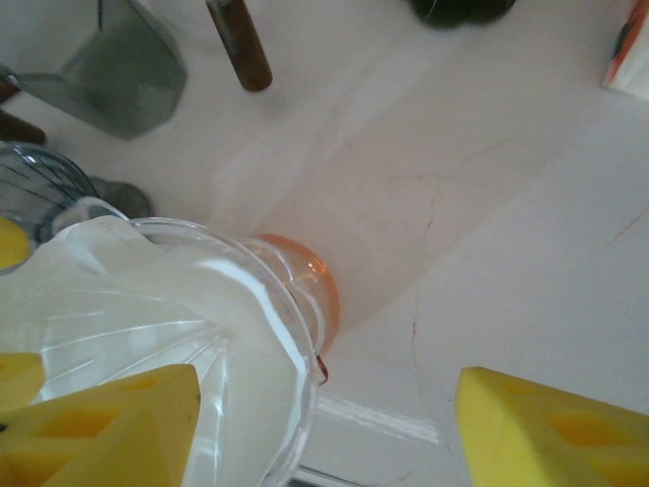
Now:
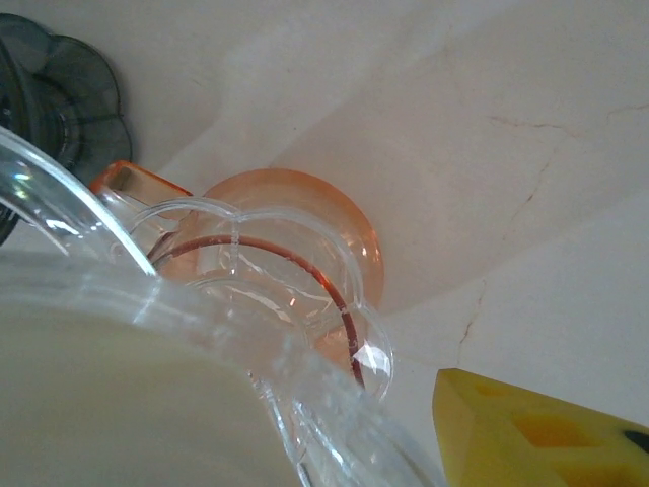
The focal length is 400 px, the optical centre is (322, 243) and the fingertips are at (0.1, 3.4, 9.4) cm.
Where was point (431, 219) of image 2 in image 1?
[366, 252]
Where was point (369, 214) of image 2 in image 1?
[323, 257]
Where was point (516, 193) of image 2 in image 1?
[419, 223]
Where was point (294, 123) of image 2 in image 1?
[262, 206]
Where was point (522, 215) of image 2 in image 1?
[428, 237]
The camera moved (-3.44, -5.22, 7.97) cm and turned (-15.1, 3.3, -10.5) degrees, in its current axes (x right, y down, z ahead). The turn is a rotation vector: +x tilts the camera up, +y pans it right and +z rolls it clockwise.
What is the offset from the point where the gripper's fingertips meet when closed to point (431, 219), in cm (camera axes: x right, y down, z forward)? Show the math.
In image 1: (366, 252)
Lens distortion: small
Corrected for the turn = (366, 252) rotated by (15.1, -3.3, 10.5) degrees = (351, 152)
Disparity in x = 351 − 431 = -80 px
Pixels from centre = 351 − 322 = 29 px
Depth = (focal length × move right − pixels from centre × move ahead) / disparity = (400 × (-3.44) − 29 × 7.97) / (-80) = (-1376 − 231.13) / (-80) = -1607.13 / (-80) = 20.1 cm
Right of the camera = (x − centre x) × depth / focal length = (431 − 322) × 20.1 / 400 = 5.5 cm
Down from the camera = (y − centre y) × depth / focal length = (219 − 243) × 20.1 / 400 = -1.2 cm
From the fingertips = (right, down, depth) − fingertips = (5.5, -1.2, 20.1) − (0.1, 3.4, 9.4) = (5.4, -4.6, 10.7) cm
Between the fingers? no
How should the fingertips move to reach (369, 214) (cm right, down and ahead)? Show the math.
In image 1: (323, 257)
Lens distortion: small
Corrected for the turn = (323, 257) rotated by (15.1, -3.3, 10.5) degrees = (307, 148)
Disparity in y = 148 − 214 = -66 px
Pixels from centre = 148 − 243 = -95 px
Depth = (focal length × move down − pixels from centre × move ahead) / disparity = (400 × (-5.22) − (-95) × 7.97) / (-66) = (-2088 − (-757.15)) / (-66) = -1330.85 / (-66) = 20.2 cm
Right of the camera = (x − centre x) × depth / focal length = (369 − 322) × 20.2 / 400 = 2.4 cm
Down from the camera = (y − centre y) × depth / focal length = (214 − 243) × 20.2 / 400 = -1.5 cm
From the fingertips = (right, down, depth) − fingertips = (2.4, -1.5, 20.2) − (0.1, 3.4, 9.4) = (2.3, -4.9, 10.8) cm
Between the fingers? no
